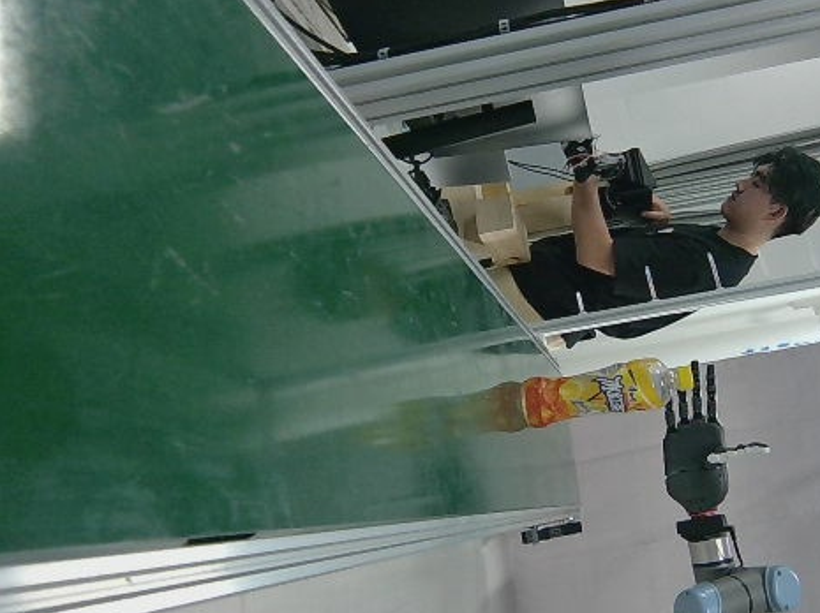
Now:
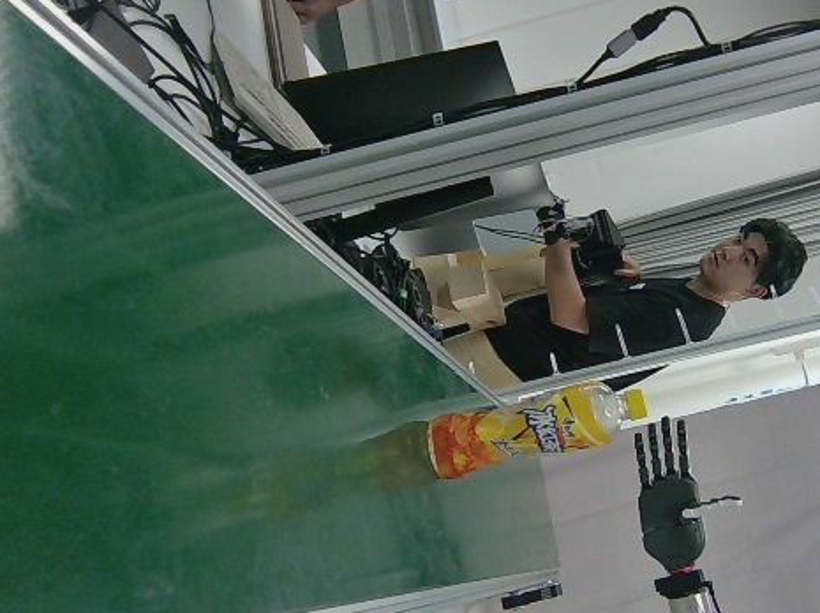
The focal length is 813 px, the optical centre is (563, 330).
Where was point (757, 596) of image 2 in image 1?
[774, 544]
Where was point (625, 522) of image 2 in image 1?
[646, 464]
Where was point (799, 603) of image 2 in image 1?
[815, 553]
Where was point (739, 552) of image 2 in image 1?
[757, 500]
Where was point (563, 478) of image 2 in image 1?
[584, 418]
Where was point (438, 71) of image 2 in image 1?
out of view
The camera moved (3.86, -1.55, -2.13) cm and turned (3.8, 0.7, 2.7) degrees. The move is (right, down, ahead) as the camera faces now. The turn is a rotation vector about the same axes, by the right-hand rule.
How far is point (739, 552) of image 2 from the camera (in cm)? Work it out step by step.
In image 1: (757, 500)
Lens distortion: small
Without the rotation = (757, 500) rotated by (-3.8, -0.7, -2.7) degrees = (759, 547)
Disparity in x = 759 - 739 = 20 px
Pixels from centre = 759 - 563 = 196 px
Depth = (focal length * move right - pixels from centre * move ahead) / disparity = (813 * 3.86 - 196 * (-2.13)) / 20 = (3138.18 - (-417.48)) / 20 = 3555.66 / 20 = 177.8 cm
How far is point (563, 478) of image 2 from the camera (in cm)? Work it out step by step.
In image 1: (584, 418)
Lens distortion: small
Without the rotation = (584, 418) rotated by (-3.8, -0.7, -2.7) degrees = (580, 472)
Disparity in x = 580 - 563 = 17 px
Pixels from centre = 580 - 563 = 17 px
Depth = (focal length * move right - pixels from centre * move ahead) / disparity = (813 * 3.86 - 17 * (-2.13)) / 17 = (3138.18 - (-36.21)) / 17 = 3174.39 / 17 = 186.7 cm
